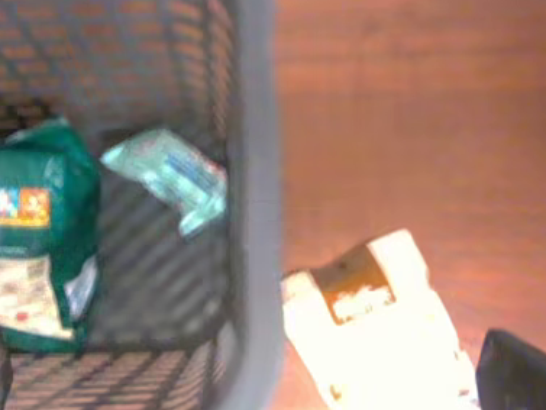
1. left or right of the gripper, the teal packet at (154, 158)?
left
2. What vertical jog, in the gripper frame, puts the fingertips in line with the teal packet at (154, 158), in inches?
4.1 down
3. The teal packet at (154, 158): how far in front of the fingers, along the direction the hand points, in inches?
14.2
